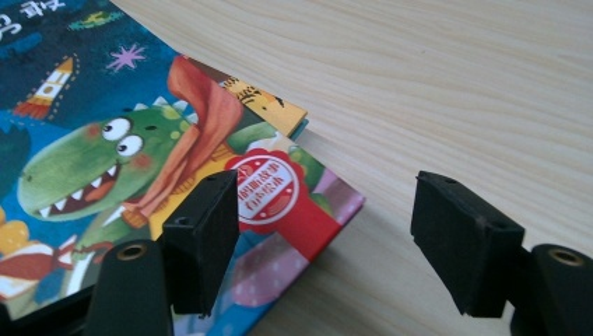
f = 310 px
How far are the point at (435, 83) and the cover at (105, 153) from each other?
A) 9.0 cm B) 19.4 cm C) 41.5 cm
B) 19.4 cm
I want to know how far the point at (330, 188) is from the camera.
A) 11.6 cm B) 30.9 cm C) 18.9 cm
A) 11.6 cm
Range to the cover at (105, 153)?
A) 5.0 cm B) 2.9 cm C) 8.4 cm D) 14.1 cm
D) 14.1 cm
